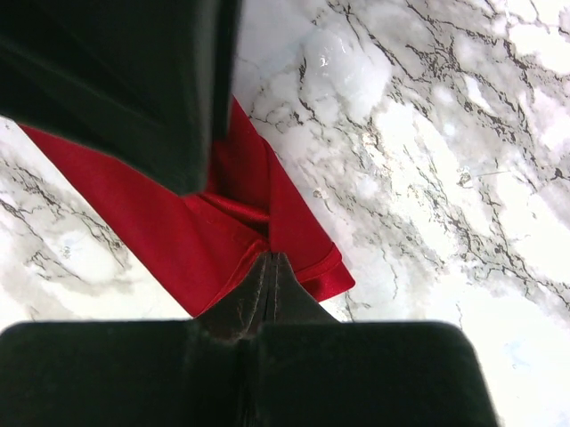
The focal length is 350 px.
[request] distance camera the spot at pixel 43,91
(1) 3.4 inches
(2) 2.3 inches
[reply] 1
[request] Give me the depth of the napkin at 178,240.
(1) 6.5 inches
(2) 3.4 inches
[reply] 1
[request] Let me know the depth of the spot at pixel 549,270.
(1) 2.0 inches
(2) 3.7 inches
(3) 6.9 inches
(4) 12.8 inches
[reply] 3
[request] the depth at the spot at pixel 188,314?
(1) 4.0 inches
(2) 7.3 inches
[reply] 2
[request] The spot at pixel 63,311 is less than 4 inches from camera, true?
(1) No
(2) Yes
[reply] 1
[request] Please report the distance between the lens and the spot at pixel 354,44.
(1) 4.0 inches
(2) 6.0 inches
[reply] 2
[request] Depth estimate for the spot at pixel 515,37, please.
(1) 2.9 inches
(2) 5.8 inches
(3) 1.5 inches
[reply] 2
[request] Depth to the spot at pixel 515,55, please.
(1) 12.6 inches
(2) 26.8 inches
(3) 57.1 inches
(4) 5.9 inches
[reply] 4
